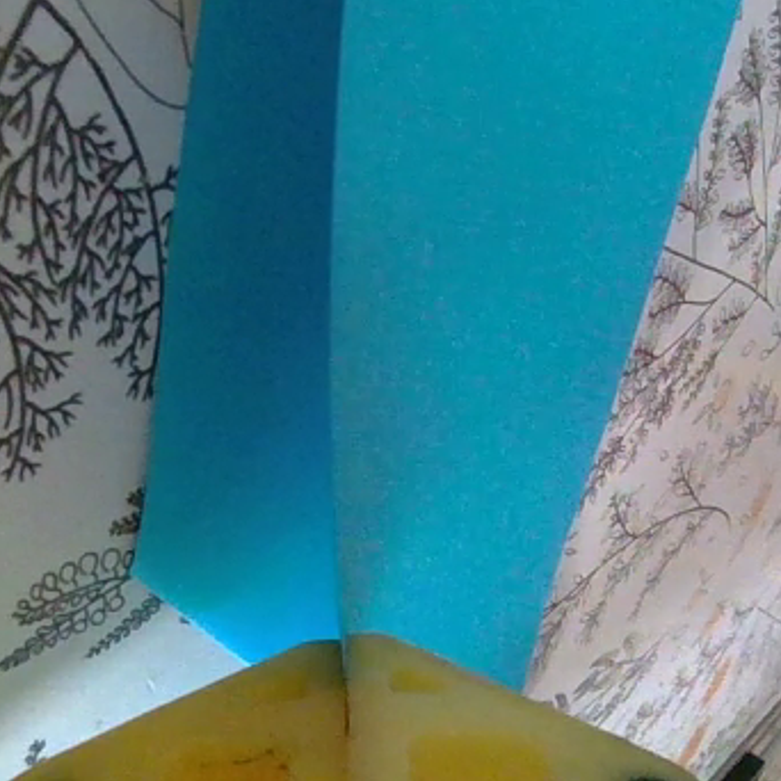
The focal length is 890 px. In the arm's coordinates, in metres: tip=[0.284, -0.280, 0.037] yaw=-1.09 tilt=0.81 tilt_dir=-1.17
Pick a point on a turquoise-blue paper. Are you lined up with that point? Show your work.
Turquoise-blue paper: pixel (469, 12)
Going straight down, the gripper lands at: (222, 589)
Error right in the picture ≈ 0.027 m
Error up in the picture ≈ 0.063 m
Picture right, in the arm's axes = (cos(yaw), sin(yaw)) = (cos(-1.09), sin(-1.09)) = (0.462, -0.887)
Picture up, in the arm's axes = (-sin(yaw), cos(yaw)) = (0.887, 0.462)
Move = error right · picture right + error up · picture up = 0.027 · (0.462, -0.887) + 0.063 · (0.887, 0.462) = (0.068, 0.005) m
Goal = tip + move = (0.284, -0.280) + (0.068, 0.005) = (0.352, -0.275) m
Length of the move = √(0.068² + 0.005²) = 0.068 m
Lined up (within 0.02 m)? 0.068 ≥ 0.02, so no
